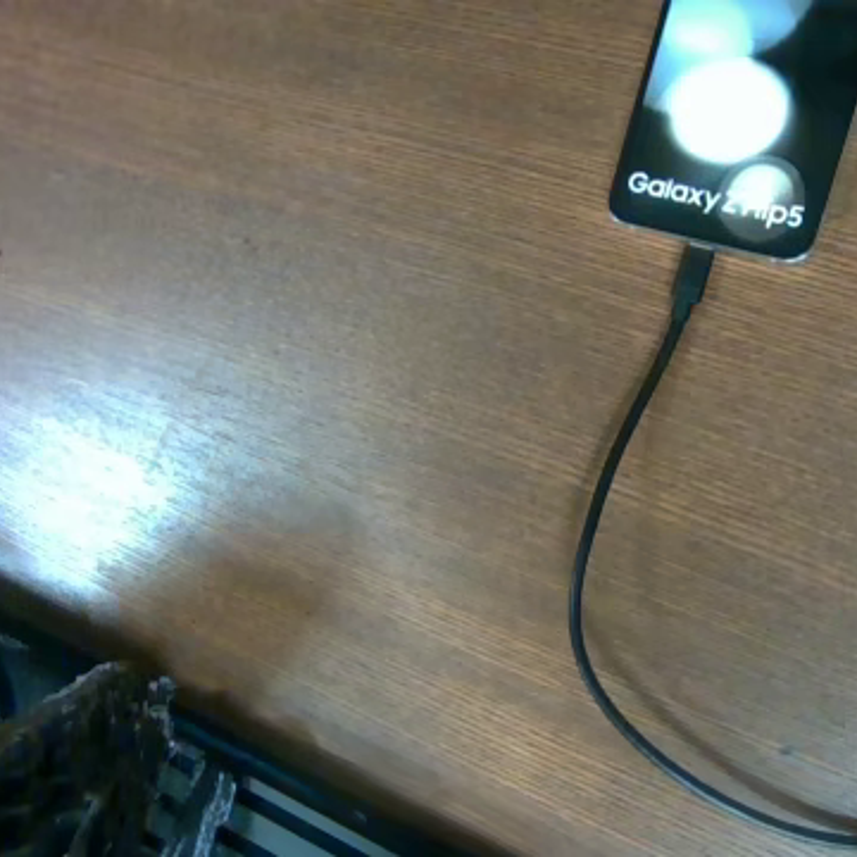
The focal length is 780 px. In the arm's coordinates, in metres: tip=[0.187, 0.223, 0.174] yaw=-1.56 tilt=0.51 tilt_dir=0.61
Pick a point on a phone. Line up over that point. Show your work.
Phone: at (758, 70)
Going straight down, the gripper lands at: (692, 518)
Error right in the picture ≈ 0.022 m
Error up in the picture ≈ 0.150 m
Picture right, in the arm's axes = (cos(yaw), sin(yaw)) = (cos(-1.56), sin(-1.56)) = (0.011, -1.000)
Picture up, in the arm's axes = (-sin(yaw), cos(yaw)) = (1.000, 0.011)
Move = error right × picture right + error up × picture up = 0.022 × (0.011, -1.000) + 0.150 × (1.000, 0.011) = (0.150, -0.020) m
Target = tip + move = (0.187, 0.223) + (0.150, -0.020) = (0.337, 0.203) m
Length of the move = √(0.150² + (-0.020)²) = 0.151 m
Lined up already (within 0.02 m)? 0.151 ≥ 0.02, so no
